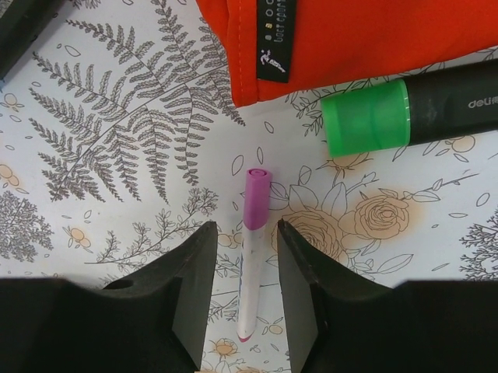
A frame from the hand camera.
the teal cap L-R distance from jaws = Right: 4.8 centimetres.
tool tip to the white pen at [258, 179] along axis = 2.0 centimetres.
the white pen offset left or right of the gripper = Right: 0.6 centimetres.
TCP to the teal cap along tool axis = 1.7 centimetres.
